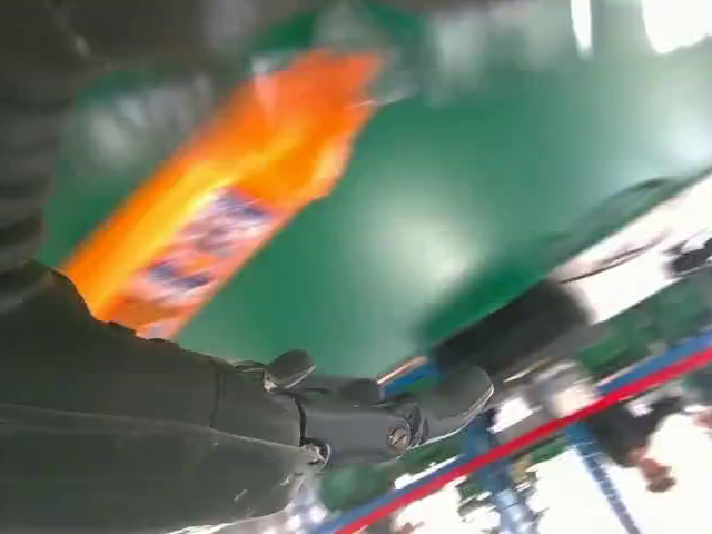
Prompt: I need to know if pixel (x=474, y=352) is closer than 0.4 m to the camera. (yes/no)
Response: no

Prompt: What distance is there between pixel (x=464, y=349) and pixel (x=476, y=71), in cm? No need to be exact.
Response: about 60 cm

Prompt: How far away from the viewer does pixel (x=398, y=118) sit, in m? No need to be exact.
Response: about 0.38 m

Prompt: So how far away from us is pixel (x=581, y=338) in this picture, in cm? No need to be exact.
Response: about 81 cm

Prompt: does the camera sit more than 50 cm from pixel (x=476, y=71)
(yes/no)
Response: no

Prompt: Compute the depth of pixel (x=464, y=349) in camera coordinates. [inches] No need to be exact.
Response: about 34 in

